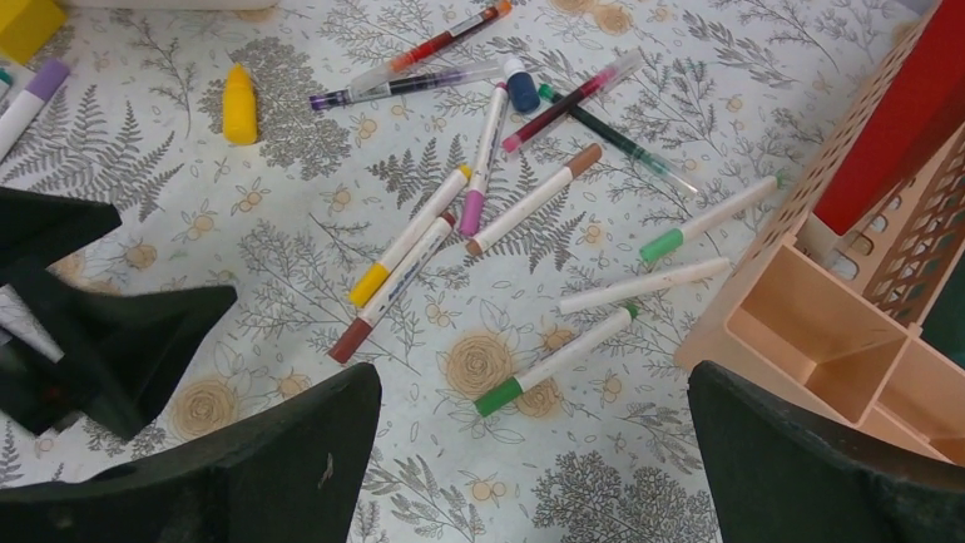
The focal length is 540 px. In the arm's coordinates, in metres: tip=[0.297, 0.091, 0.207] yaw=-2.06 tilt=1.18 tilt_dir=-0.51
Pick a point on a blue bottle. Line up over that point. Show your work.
Blue bottle: at (525, 100)
Where the gripper would land: (519, 432)
Offset right in the picture ≈ 0.002 m
Offset up in the picture ≈ 0.235 m
Picture right, in the arm's axes = (cos(yaw), sin(yaw)) = (cos(-2.06), sin(-2.06)) = (-0.470, -0.883)
Picture up, in the arm's axes = (-sin(yaw), cos(yaw)) = (0.883, -0.470)
Move = offset right · picture right + offset up · picture up = 0.002 · (-0.470, -0.883) + 0.235 · (0.883, -0.470) = (0.207, -0.112) m
New position = tip + move = (0.297, 0.091) + (0.207, -0.112) = (0.504, -0.021) m
Distance to move = √(0.207² + (-0.112)²) = 0.235 m
Lined up before the move (within 0.02 m)? 0.235 ≥ 0.02, so no
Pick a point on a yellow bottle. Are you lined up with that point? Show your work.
Yellow bottle: at (237, 99)
Where the gripper would land: (519, 432)
Offset right in the picture ≈ -0.201 m
Offset up in the picture ≈ 0.225 m
Picture right, in the arm's axes = (cos(yaw), sin(yaw)) = (cos(-2.06), sin(-2.06)) = (-0.470, -0.883)
Picture up, in the arm's axes = (-sin(yaw), cos(yaw)) = (0.883, -0.470)
Move = offset right · picture right + offset up · picture up = -0.201 · (-0.470, -0.883) + 0.225 · (0.883, -0.470) = (0.293, 0.072) m
New position = tip + move = (0.297, 0.091) + (0.293, 0.072) = (0.590, 0.163) m
Distance to move = √(0.293² + 0.072²) = 0.302 m
Lined up (within 0.02 m)? 0.302 ≥ 0.02, so no
